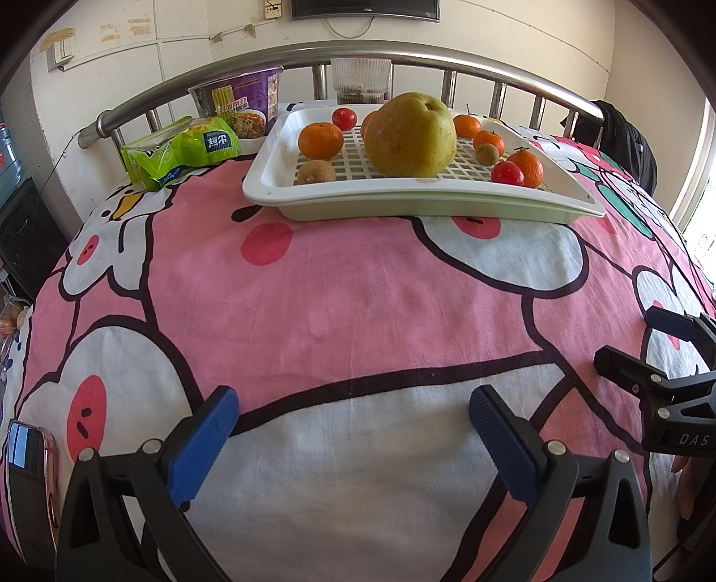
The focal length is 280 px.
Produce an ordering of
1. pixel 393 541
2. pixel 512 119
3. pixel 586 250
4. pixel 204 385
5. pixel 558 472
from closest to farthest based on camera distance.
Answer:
pixel 558 472
pixel 393 541
pixel 204 385
pixel 586 250
pixel 512 119

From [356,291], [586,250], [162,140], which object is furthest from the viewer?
[162,140]

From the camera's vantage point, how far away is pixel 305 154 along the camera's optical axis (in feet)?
0.714

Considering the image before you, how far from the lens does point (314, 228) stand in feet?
0.583

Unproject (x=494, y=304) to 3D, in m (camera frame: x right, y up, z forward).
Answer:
(0.080, 0.002, 0.142)

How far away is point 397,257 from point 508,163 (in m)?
0.139

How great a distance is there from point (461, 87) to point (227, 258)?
0.648 m

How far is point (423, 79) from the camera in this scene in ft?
1.435

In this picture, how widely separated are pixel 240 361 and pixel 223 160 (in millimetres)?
244

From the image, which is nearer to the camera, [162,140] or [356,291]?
[356,291]

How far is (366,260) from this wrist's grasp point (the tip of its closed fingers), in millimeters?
70

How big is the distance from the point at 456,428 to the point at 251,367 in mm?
96

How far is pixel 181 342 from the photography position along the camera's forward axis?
0.415 feet

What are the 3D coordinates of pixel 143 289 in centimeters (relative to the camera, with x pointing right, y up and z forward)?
(-14.3, 1.3, 14.7)

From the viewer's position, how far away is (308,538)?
0.076 meters

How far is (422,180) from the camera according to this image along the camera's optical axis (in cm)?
15.1

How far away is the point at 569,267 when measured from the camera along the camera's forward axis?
0.163 m

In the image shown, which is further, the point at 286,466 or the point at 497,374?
the point at 497,374

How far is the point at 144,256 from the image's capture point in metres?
0.167

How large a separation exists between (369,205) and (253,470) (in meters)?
0.162

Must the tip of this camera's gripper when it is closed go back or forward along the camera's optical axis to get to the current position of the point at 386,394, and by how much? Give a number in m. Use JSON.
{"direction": "back", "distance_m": 0.018}

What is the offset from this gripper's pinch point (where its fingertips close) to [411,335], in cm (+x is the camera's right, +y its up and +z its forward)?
(2.8, 2.2, 0.0)

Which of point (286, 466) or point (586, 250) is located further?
point (586, 250)

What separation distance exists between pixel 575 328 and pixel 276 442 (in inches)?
7.02

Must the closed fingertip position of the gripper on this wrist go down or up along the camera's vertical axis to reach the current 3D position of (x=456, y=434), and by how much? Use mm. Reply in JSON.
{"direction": "down", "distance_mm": 18}

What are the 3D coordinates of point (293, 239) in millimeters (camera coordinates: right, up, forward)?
(-39, 45, 172)

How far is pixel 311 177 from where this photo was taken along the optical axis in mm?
174
